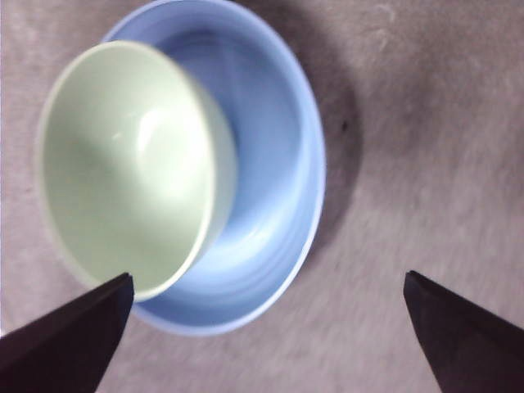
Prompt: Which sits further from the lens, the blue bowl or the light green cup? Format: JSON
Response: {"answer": "light green cup"}

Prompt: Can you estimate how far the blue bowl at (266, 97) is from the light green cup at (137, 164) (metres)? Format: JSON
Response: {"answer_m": 0.108}

